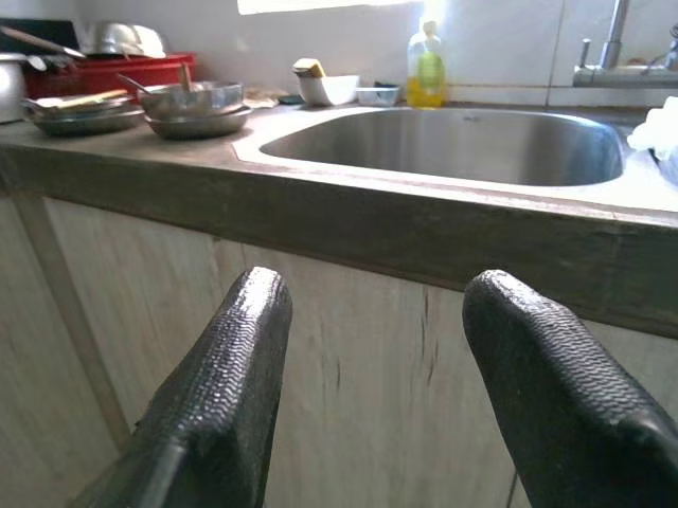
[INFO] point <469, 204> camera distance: 33.6 cm
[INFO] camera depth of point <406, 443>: 52.0 cm
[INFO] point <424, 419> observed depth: 48.7 cm
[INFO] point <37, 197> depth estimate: 71.8 cm
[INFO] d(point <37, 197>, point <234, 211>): 46.4 cm
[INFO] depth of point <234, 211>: 47.1 cm
